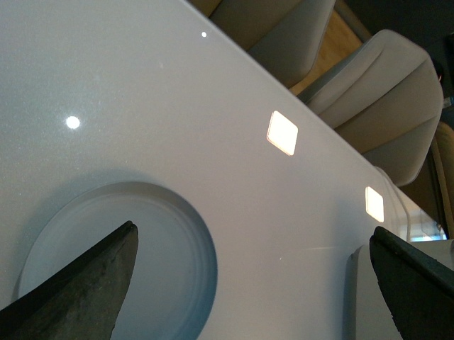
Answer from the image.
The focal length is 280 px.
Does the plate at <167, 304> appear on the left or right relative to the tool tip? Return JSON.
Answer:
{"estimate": "left"}
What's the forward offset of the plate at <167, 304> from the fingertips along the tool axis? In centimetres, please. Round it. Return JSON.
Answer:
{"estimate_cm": 13}
